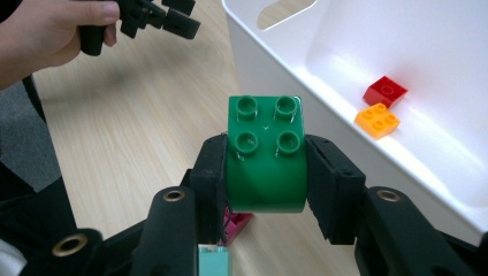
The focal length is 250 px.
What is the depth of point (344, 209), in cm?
7.3
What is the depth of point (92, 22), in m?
0.24
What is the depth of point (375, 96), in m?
0.28
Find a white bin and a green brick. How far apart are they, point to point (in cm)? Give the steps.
White bin: at (350, 41), depth ≈ 31.2 cm
Green brick: at (266, 154), depth ≈ 9.6 cm
Difference across the image ≈ 17.8 cm
Depth difference = 31.2 - 9.6 = 21.6 cm
Distance = √(difference across the image² + depth difference²) = √(17.8² + 21.6²) = 28.0 cm
